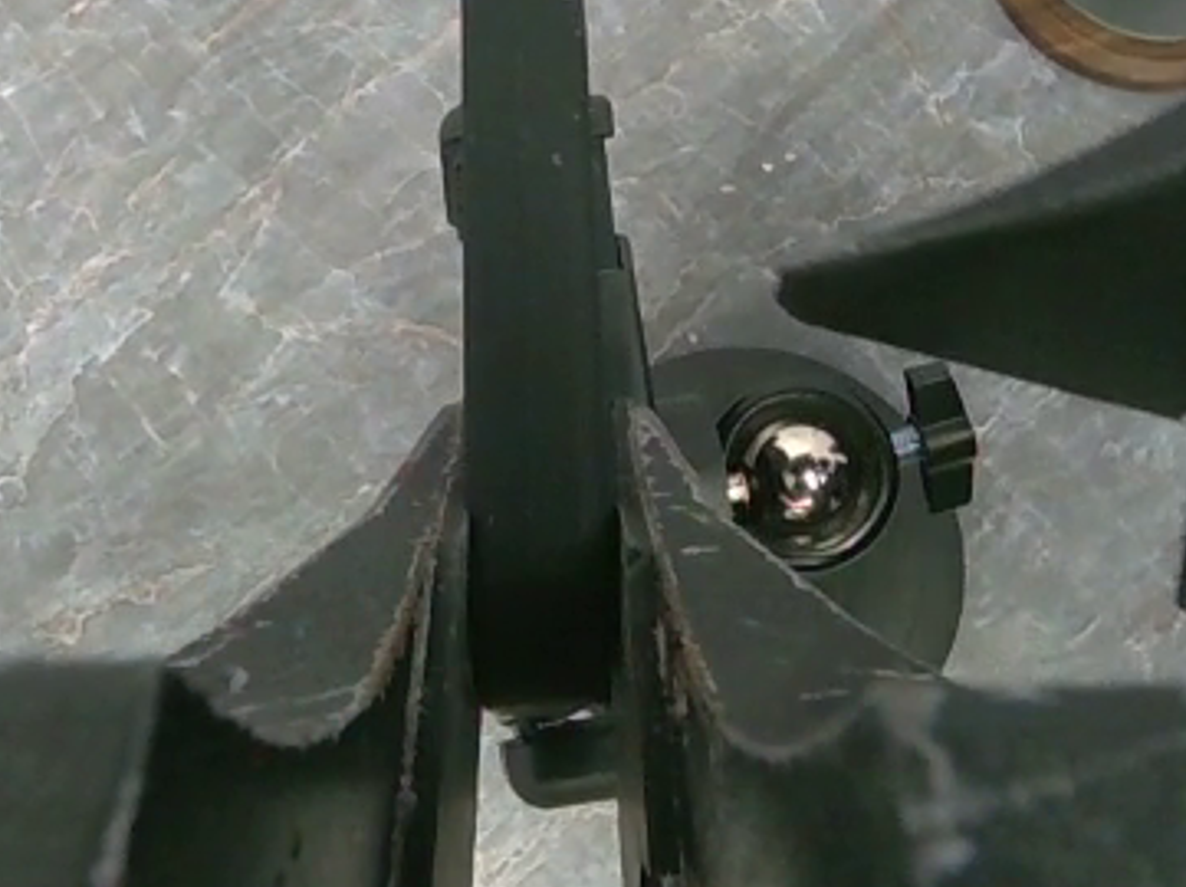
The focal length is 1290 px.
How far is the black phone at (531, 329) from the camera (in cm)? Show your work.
Physical size ≈ 1.3 cm
Edges: (463, 333), (611, 325)
Size in the image = √((611 - 463)² + (333 - 325)²) = 148 px
Distance = focal length · physical size / size in the image = 1290 · 1.3 / 148 = 11.3 cm
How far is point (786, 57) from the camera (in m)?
0.384
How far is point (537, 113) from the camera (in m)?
0.115
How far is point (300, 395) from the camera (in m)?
0.367
